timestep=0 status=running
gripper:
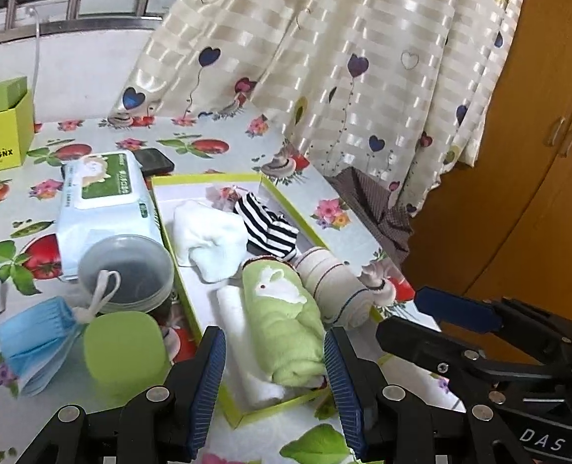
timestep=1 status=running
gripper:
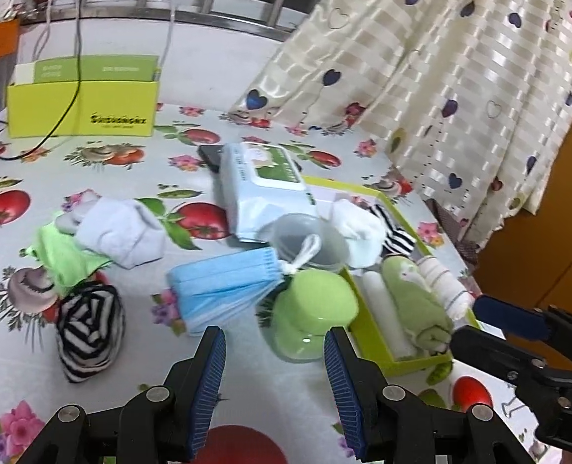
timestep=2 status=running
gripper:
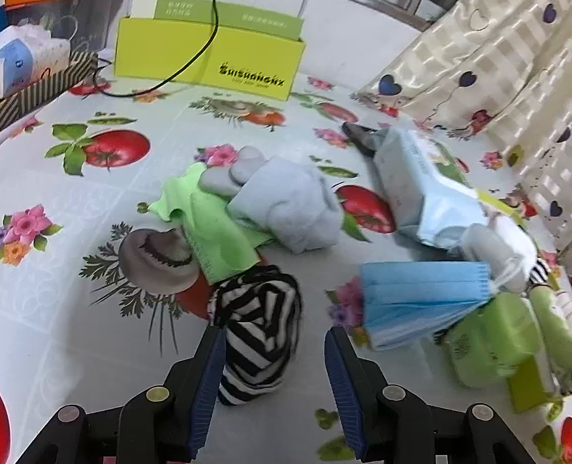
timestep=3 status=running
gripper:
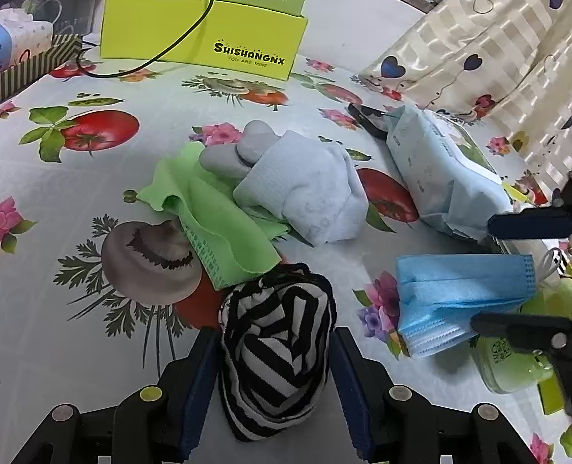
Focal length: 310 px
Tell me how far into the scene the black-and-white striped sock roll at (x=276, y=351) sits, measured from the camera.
~0.106 m
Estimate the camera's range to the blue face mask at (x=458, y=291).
~0.137 m
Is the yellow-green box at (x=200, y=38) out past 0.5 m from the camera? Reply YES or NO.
NO
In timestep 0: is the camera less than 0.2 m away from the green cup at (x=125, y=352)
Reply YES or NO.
YES
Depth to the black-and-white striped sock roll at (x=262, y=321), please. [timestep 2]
~0.150 m
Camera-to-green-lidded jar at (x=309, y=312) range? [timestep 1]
~0.194 m
